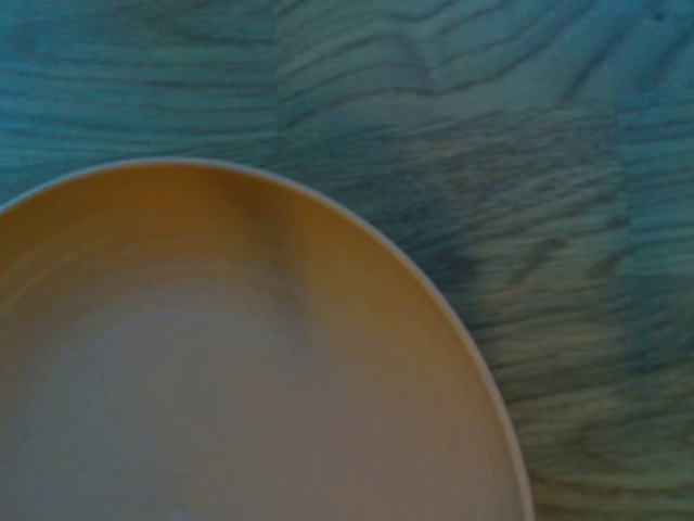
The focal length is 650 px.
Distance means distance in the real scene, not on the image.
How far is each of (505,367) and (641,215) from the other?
56mm

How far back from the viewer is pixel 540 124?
7.37 inches

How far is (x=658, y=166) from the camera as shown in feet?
0.592

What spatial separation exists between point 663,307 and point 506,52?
8.4 centimetres

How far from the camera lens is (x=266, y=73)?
0.204 m

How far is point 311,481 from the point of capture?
18.0 centimetres

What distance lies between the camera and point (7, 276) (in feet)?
0.637

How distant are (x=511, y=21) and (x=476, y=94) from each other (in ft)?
0.079

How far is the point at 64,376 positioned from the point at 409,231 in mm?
113

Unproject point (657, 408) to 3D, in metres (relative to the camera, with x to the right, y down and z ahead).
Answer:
(0.080, 0.038, 0.173)

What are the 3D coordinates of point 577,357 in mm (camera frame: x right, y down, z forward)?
(60, 25, 178)

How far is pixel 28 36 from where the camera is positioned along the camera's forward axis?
22.1 cm

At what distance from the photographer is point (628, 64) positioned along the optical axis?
18.5cm

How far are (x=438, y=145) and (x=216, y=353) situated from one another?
0.090 m

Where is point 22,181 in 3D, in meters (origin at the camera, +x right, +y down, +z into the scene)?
(-0.109, -0.027, 0.214)

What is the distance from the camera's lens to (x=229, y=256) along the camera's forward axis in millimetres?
193

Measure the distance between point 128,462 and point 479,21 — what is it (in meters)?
0.167

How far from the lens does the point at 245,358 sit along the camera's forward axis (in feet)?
0.625
